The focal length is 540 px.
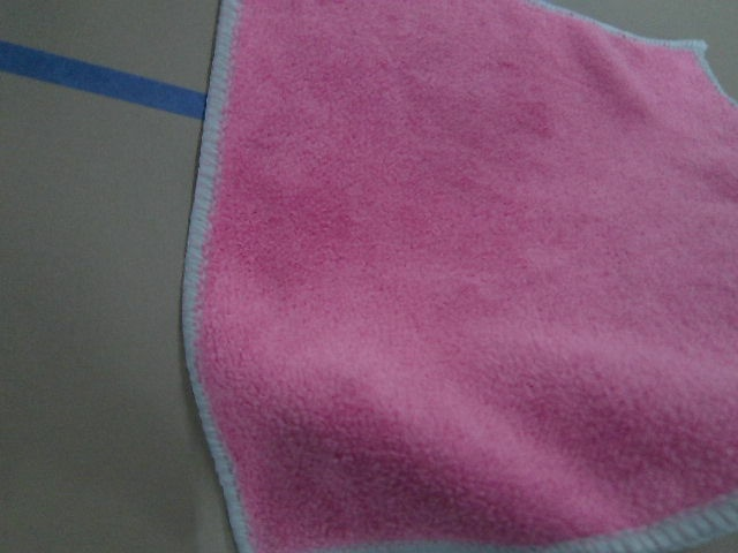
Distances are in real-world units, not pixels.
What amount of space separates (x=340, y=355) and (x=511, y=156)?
0.384 feet

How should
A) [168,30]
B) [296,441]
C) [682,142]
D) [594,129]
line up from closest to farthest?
[296,441] → [168,30] → [594,129] → [682,142]

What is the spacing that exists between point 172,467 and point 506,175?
0.550 feet

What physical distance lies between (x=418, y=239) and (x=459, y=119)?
5.9 cm

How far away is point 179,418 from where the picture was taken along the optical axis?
0.17 m

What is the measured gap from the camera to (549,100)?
246 mm

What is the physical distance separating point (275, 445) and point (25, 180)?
0.11 m

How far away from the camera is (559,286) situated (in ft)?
0.73

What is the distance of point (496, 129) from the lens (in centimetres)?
23.0

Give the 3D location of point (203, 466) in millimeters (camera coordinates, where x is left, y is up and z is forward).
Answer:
(52, -59, 167)

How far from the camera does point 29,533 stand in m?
0.15

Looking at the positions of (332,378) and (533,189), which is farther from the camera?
(533,189)

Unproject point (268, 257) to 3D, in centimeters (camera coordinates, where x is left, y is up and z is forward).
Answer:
(3.4, 0.7, 18.3)

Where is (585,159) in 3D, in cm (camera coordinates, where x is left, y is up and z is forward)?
(-9.9, 5.5, 24.5)

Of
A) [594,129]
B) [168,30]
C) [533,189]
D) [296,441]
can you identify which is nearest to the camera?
[296,441]

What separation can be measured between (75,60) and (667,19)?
29.0cm

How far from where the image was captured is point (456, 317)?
19.9 centimetres

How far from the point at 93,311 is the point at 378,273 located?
0.09m

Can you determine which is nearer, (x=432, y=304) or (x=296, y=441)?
(x=296, y=441)

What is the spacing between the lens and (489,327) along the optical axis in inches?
7.95

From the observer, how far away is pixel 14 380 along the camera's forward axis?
15.4 cm

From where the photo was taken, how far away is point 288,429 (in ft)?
0.55

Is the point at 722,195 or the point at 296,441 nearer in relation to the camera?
the point at 296,441
